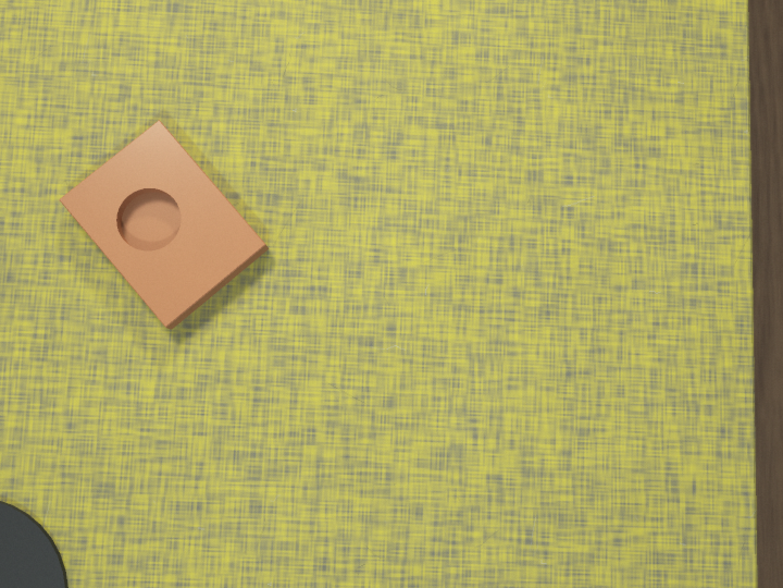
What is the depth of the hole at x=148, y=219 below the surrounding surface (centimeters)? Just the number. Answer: 0.8
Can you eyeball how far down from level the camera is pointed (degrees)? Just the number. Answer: 83
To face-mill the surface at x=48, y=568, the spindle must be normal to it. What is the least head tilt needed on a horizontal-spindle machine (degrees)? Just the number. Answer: 90
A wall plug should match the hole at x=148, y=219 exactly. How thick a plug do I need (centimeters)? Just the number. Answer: 3.2
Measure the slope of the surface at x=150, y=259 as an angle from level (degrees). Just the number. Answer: 0
